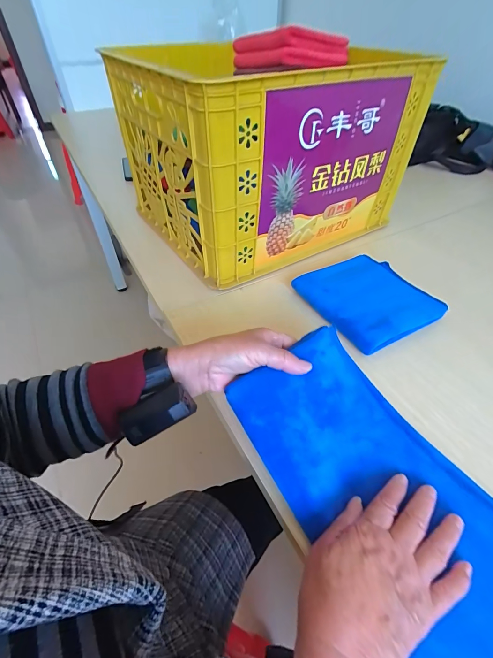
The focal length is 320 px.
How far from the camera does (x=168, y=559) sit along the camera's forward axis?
39.7 centimetres

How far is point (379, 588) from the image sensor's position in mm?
225

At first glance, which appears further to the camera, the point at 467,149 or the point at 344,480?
the point at 467,149

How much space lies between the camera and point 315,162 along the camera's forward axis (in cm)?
49.9

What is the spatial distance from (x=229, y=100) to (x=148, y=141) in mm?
245

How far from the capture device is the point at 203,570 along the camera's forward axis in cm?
43.2

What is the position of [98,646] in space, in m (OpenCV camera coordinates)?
(-0.076, 0.164, 0.166)

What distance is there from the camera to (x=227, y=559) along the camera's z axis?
0.472 meters

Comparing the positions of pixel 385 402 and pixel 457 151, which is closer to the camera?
pixel 385 402

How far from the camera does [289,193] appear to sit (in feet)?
1.657

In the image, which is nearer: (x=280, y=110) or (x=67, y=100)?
(x=280, y=110)

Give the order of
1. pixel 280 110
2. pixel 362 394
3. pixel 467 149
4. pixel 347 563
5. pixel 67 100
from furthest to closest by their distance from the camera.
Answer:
pixel 67 100 > pixel 467 149 > pixel 280 110 > pixel 362 394 > pixel 347 563

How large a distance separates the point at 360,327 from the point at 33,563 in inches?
16.45

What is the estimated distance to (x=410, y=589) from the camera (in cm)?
23.2

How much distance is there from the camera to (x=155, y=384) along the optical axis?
0.314 metres

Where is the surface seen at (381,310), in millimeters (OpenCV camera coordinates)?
(200, -28, 477)

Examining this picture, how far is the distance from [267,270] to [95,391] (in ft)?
1.235

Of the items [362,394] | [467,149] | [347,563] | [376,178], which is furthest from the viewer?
[467,149]

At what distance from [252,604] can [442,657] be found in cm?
52.2

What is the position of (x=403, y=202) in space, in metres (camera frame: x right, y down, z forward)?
(0.404, -0.326, 0.825)

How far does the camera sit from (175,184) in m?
0.521

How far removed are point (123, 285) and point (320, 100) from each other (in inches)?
71.30

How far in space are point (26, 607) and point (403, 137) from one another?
0.774 metres
